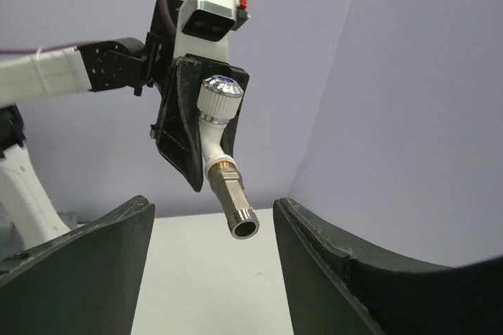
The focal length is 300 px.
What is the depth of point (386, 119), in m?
0.76
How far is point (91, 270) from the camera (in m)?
0.08
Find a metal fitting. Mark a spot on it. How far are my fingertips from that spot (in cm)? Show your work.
Where the fingertips would meet: pixel (212, 203), depth: about 14.9 cm
Metal fitting: pixel (225, 178), depth: about 22.5 cm
Ahead = object depth - fingertip depth = 22.5 - 14.9 = 7.6 cm
Right of the fingertips: about 0.8 cm
Down from the fingertips: about -0.9 cm
Straight-line distance = sqrt(ahead^2 + right^2 + down^2) = sqrt(7.6^2 + 0.8^2 + (-0.9)^2) = 7.7 cm
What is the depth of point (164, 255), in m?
0.77
